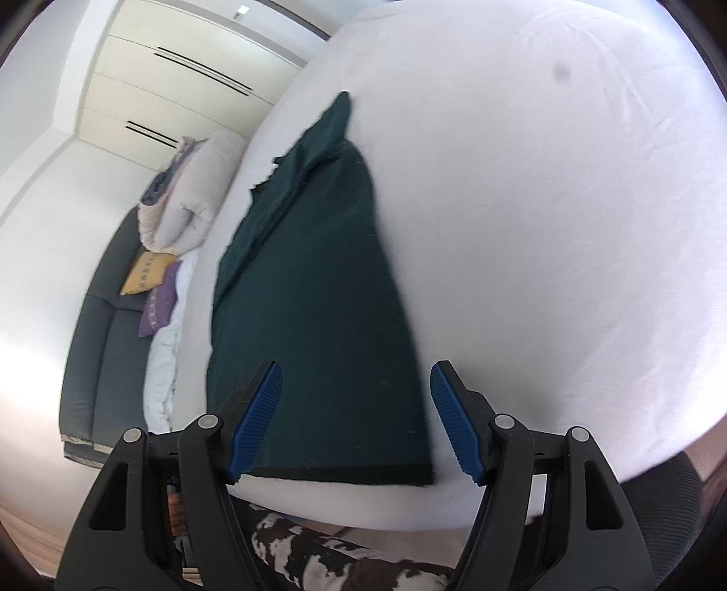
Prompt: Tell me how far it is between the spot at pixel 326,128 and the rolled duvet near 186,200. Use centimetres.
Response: About 120.6 cm apart.

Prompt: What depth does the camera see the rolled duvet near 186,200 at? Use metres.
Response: 1.254 m.

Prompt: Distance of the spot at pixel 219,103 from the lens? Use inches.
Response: Roughly 87.9 in from the viewpoint.

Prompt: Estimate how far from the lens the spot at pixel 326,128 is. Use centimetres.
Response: Looks like 42.1 cm.

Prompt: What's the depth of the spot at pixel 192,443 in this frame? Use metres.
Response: Depth: 0.063 m.

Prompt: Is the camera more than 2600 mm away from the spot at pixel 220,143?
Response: No.

